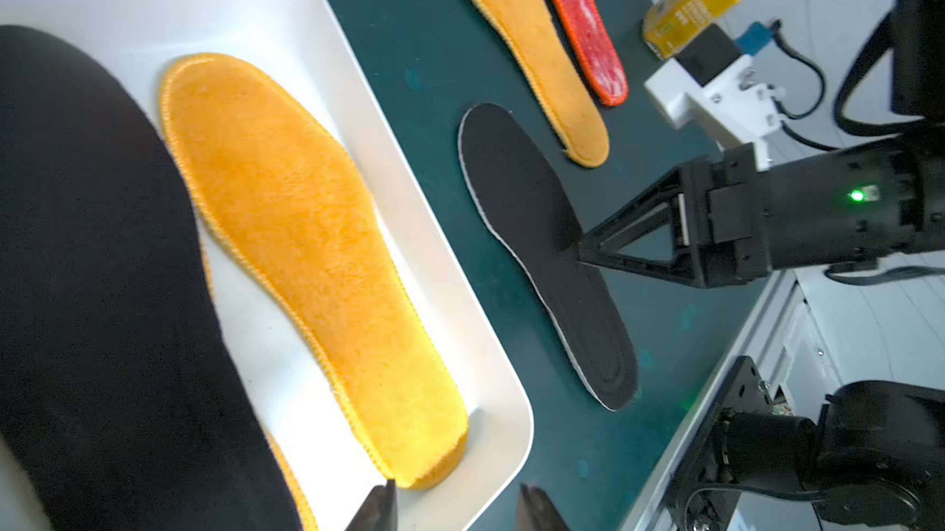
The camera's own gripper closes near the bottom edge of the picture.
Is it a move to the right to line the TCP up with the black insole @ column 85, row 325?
nope
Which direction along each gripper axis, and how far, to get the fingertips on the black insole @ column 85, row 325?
13.2 cm left, 2.4 cm up, 4.9 cm forward
